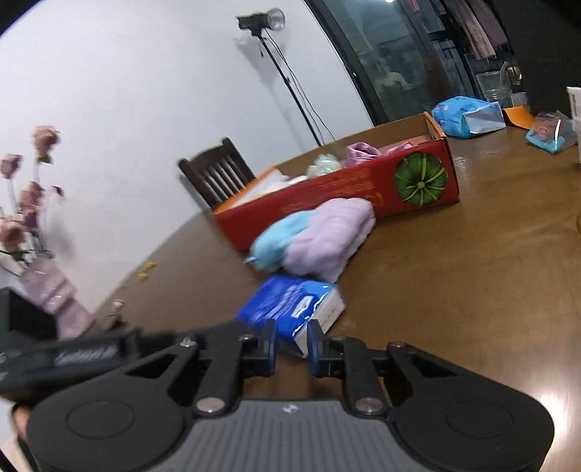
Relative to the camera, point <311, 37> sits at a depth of 1391 millimeters.
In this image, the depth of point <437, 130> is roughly 229 millimeters.
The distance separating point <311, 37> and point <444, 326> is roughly 2033 millimeters.
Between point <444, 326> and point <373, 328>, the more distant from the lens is point <373, 328>.
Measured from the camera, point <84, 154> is 664 millimeters away.
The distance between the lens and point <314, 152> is 485 millimeters.
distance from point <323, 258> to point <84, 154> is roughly 927 millimeters
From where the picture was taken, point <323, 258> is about 226 millimeters away.
